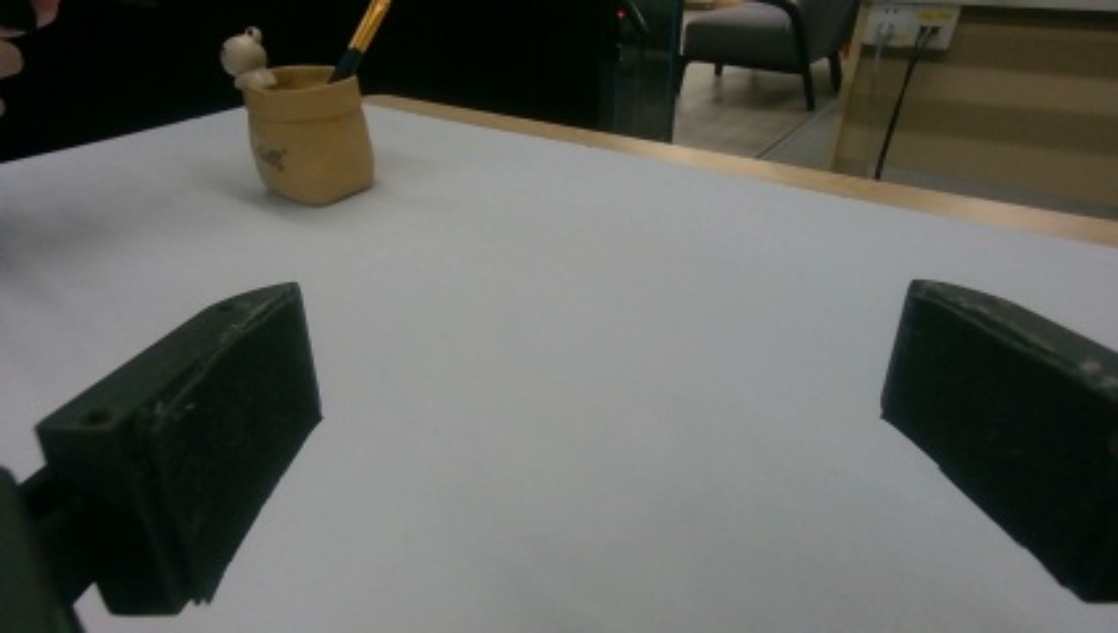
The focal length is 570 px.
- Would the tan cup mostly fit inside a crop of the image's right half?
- no
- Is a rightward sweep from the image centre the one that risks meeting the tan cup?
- no
